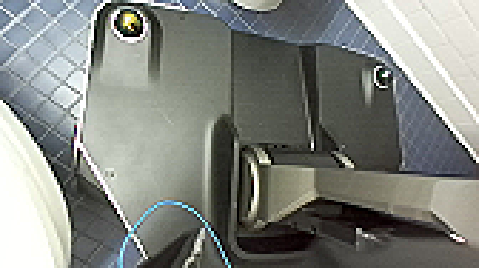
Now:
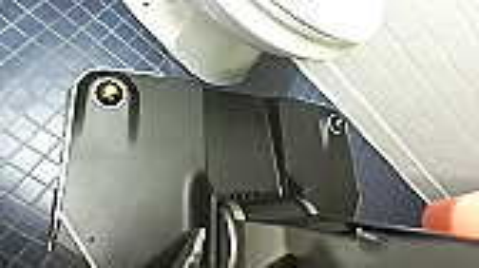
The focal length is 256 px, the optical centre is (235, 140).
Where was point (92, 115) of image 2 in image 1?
[112, 46]
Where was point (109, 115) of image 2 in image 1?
[129, 48]
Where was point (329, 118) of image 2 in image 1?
[375, 70]
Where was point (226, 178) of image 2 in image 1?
[252, 126]
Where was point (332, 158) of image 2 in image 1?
[374, 114]
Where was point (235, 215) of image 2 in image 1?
[260, 161]
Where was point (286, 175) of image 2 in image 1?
[320, 128]
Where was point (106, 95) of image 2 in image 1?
[126, 25]
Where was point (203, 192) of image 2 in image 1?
[225, 137]
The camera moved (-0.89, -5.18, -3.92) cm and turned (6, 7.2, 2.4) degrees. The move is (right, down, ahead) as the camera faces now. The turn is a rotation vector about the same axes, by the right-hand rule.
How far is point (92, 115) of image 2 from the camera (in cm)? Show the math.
Match in image 1: (112, 46)
Lens distortion: small
Corrected for the turn = (112, 46) rotated by (-6, -7.2, -2.4) degrees = (71, 76)
Parallax in y = 76 - 115 = -39 px
Pixels from centre = 76 - 140 = -64 px
Depth = (focal length * move down - pixels from centre * move ahead) / parallax = (256 * (-5.18) - (-64) * (-3.92)) / (-39) = (-1326.08 - 250.88) / (-39) = -1576.96 / (-39) = 40.4 cm
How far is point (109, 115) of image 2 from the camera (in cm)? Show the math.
Match in image 1: (129, 48)
Lens distortion: small
Corrected for the turn = (129, 48) rotated by (-6, -7.2, -2.4) degrees = (90, 78)
Parallax in y = 78 - 115 = -37 px
Pixels from centre = 78 - 140 = -62 px
Depth = (focal length * move down - pixels from centre * move ahead) / parallax = (256 * (-5.18) - (-62) * (-3.92)) / (-37) = (-1326.08 - 243.04) / (-37) = -1569.12 / (-37) = 42.4 cm
